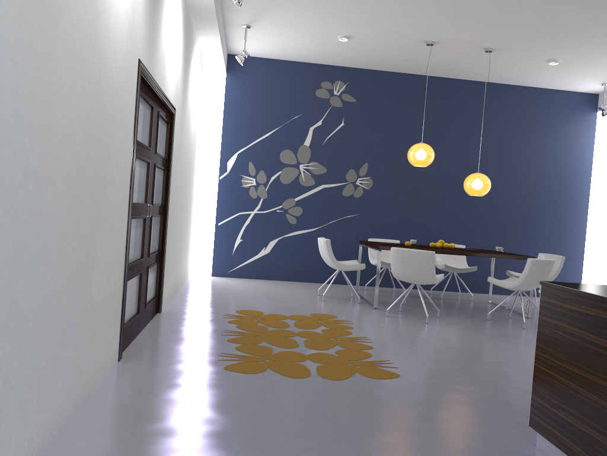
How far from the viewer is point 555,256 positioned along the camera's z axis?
7310 mm

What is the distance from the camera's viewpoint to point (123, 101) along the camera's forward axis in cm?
321

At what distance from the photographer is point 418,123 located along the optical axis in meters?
8.58

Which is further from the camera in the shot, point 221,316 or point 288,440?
point 221,316

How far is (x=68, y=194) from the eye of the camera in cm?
237

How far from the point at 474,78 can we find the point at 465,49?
1.45 m

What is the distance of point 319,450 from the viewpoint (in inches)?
97.5

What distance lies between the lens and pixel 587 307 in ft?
7.74

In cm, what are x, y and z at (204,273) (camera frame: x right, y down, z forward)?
(-162, 74, 861)

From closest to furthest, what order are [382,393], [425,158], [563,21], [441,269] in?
[382,393]
[563,21]
[425,158]
[441,269]

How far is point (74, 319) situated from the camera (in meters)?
2.60

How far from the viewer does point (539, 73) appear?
26.3ft

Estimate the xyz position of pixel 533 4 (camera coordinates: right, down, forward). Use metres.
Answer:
(2.44, -2.37, 5.57)

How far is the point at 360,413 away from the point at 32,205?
2028mm

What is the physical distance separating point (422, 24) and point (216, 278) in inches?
182

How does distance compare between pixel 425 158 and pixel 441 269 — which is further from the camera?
pixel 441 269

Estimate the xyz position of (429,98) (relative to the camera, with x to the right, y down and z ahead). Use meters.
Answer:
(2.06, -2.12, 8.59)

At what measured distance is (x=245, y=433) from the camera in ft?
8.56

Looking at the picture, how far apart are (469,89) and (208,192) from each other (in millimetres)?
4598

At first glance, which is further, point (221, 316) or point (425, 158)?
point (425, 158)

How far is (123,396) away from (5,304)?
133 cm

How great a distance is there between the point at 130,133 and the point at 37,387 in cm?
181

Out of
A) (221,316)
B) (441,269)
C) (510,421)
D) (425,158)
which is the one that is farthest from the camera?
(441,269)
